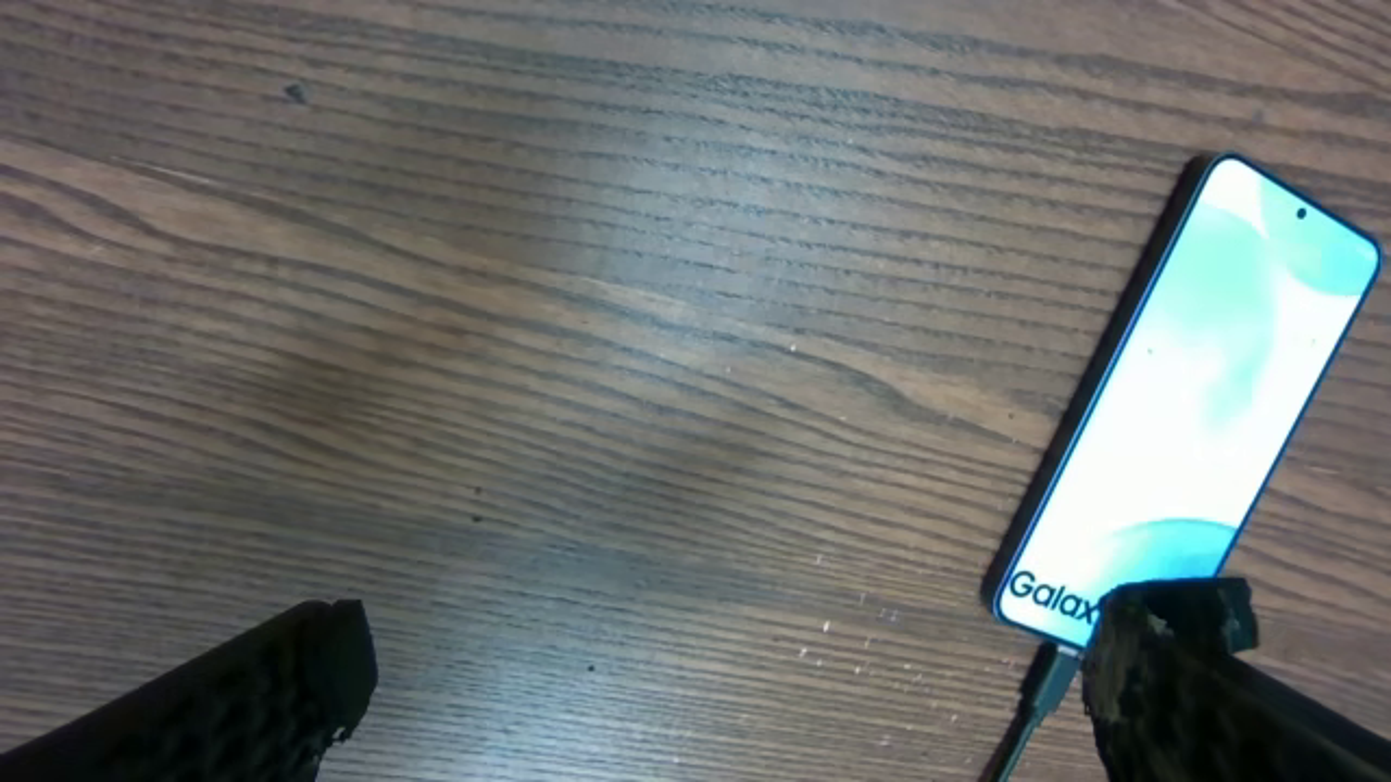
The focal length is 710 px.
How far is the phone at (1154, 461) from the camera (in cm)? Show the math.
Physical span ≈ 15.7 cm
Edges: (1059, 640), (1297, 194)
Apparent span = sqrt((1297 - 1059)^2 + (640 - 194)^2) = 506 px
Depth = focal length * physical span / apparent span = 710 * 15.7 / 506 = 22.0 cm
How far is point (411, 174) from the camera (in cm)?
17.5
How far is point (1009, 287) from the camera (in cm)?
21.1
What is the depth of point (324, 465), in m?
0.183
